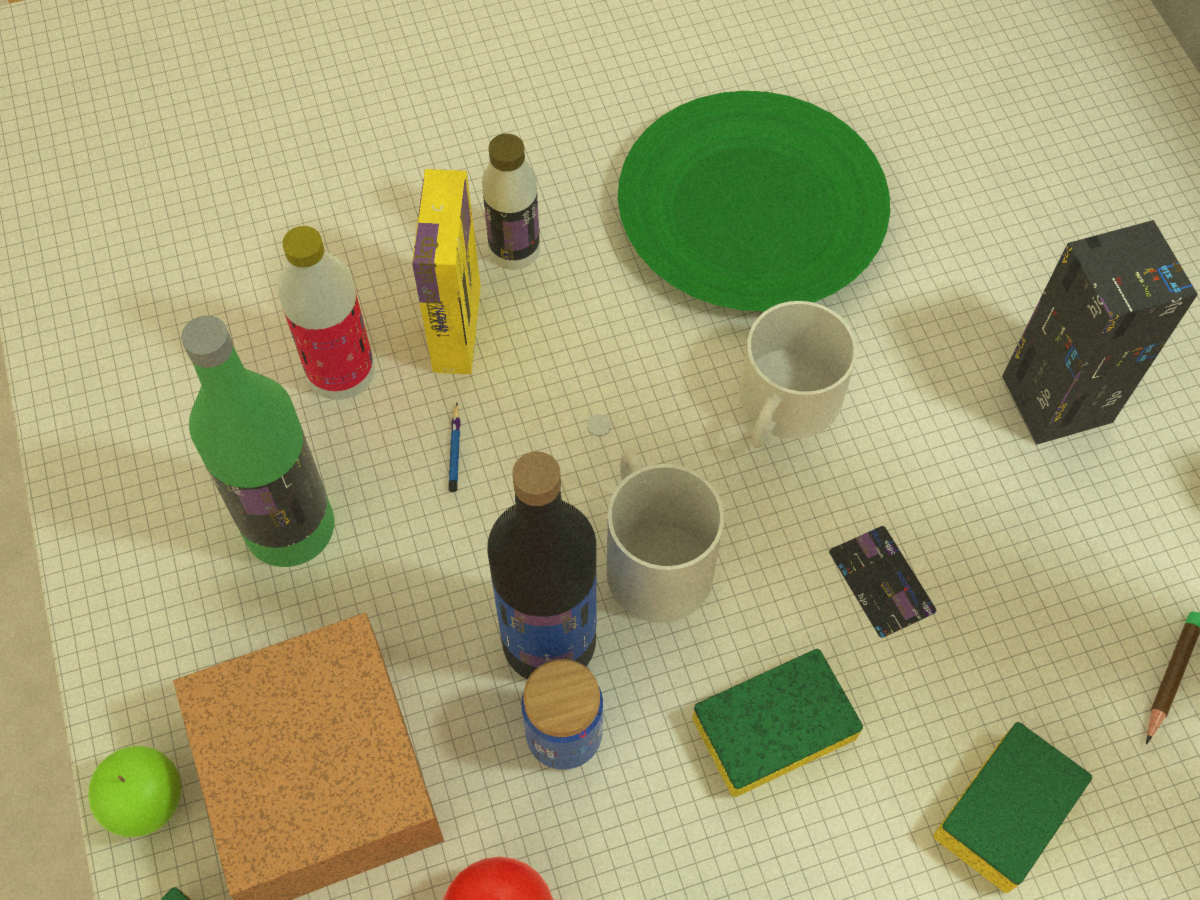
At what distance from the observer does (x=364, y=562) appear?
1.212 meters

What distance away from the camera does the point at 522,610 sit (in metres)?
1.028

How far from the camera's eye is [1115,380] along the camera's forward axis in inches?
46.93

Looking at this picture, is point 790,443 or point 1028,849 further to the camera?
point 790,443

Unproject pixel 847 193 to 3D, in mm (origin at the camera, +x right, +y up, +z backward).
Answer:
(232, 240, -1375)

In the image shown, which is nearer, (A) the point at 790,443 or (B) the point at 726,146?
(A) the point at 790,443

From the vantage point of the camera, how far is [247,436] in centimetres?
103.1

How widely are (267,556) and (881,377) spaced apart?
0.550 m

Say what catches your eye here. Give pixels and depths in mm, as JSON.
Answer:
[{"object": "mug", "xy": [662, 534], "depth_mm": 1220}, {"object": "jar", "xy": [562, 714], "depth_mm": 1052}]

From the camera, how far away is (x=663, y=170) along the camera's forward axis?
4.548ft

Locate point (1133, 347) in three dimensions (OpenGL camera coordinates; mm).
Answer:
(416, 80, -1145)

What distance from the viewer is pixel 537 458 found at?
0.919m

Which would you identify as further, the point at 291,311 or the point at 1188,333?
the point at 1188,333

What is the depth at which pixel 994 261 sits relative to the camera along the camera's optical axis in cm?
135.2

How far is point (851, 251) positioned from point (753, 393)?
0.194 m

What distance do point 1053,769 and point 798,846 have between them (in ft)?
0.652

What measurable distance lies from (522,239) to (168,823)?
571 millimetres

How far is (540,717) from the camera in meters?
1.051
